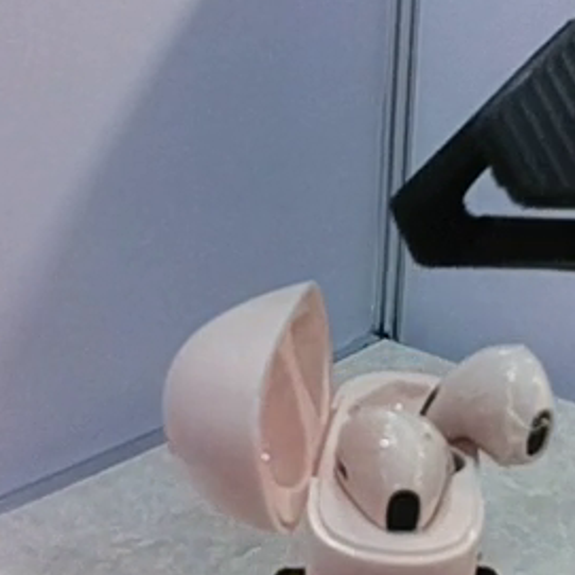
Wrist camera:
From the lens, the pale pink charging case is about 7 centimeters away.
In this image, the depth of the earbud at (395, 461) is roughly 8 centimeters.
